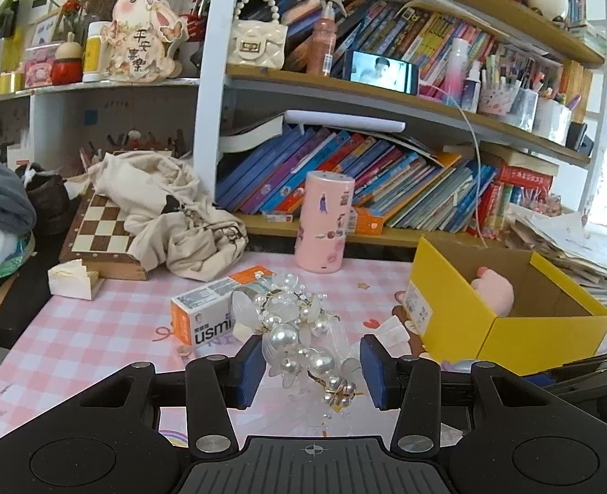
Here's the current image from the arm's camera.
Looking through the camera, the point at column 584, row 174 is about 28.7in away.
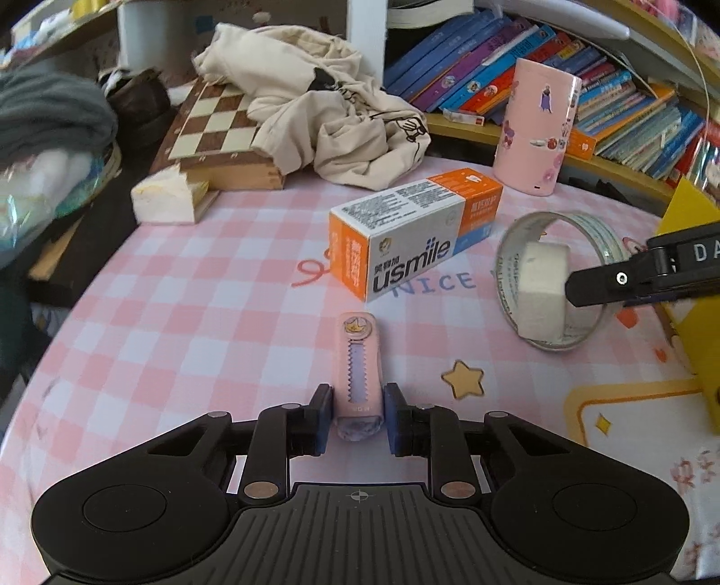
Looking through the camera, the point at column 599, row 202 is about 15.2in away.
